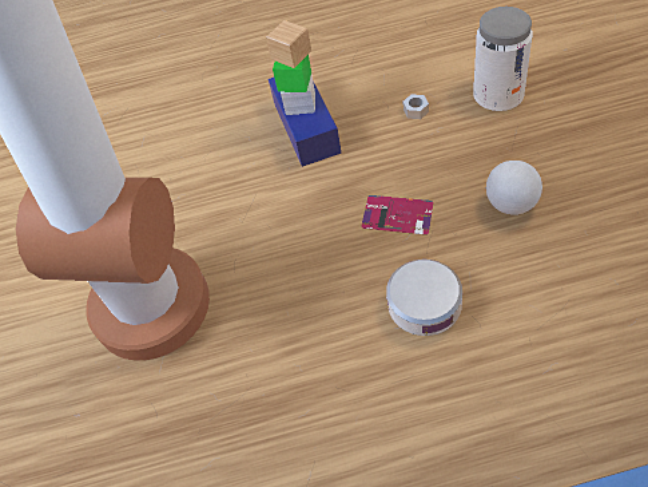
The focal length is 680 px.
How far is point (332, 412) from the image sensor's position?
0.731 meters

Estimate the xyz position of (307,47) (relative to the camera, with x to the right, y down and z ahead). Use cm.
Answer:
(-2.1, -25.1, 86.1)

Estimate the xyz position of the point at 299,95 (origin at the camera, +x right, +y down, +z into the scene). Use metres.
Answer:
(-0.032, -0.196, 0.895)

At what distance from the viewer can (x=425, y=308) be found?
29.41 inches

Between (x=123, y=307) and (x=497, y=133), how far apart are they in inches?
21.20

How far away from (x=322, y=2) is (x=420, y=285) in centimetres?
61.0

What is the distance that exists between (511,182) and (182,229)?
1.395 ft

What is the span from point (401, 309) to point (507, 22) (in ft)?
1.317

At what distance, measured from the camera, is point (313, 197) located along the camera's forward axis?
2.964 ft

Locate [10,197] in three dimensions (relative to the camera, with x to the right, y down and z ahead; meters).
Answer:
(-0.450, -0.066, 0.977)

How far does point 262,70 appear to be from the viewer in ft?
3.495

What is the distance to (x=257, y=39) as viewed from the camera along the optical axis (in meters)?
1.112

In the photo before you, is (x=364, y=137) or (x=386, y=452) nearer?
(x=386, y=452)

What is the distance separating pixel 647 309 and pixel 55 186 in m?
0.626

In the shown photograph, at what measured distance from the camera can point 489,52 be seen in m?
0.867

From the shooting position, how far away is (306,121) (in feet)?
2.996

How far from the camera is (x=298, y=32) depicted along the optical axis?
838 mm

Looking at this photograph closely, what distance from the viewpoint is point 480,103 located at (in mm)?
949

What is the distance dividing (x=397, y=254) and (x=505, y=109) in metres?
0.280
